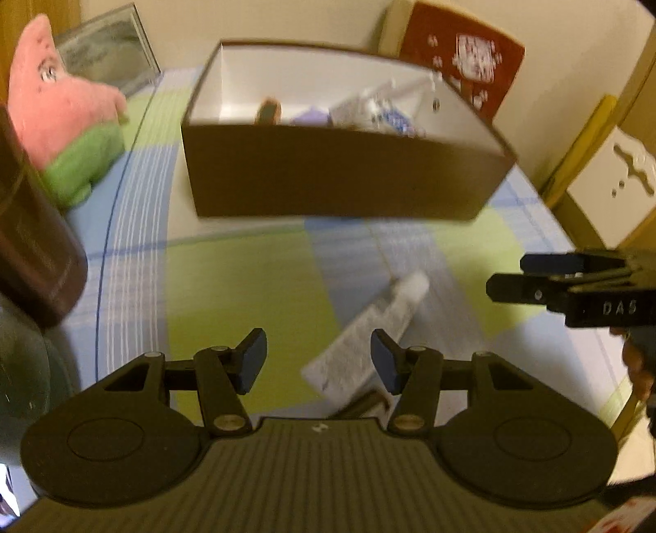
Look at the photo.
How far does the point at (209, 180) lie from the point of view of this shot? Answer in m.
0.259 m
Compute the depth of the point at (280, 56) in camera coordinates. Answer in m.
0.370 m
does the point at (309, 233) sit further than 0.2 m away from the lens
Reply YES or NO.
YES
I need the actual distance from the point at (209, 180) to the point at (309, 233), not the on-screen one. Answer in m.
0.116 m
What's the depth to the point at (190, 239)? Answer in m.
0.289 m
